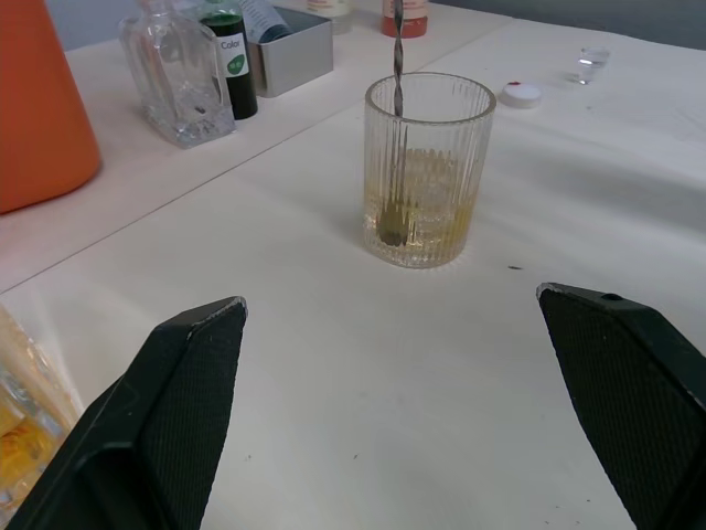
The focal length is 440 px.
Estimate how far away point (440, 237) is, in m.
0.25
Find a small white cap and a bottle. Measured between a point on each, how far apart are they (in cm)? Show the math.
Small white cap: pixel (519, 94), depth ≈ 42.7 cm
Bottle: pixel (170, 50), depth ≈ 33.4 cm
Gap across the image ≈ 30.6 cm
Depth gap = 42.7 - 33.4 = 9.3 cm
Straight-line distance = sqrt(gap across the image^2 + depth gap^2) = sqrt(30.6^2 + 9.3^2) = 32.0 cm
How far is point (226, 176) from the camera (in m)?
0.35
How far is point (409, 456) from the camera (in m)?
0.18
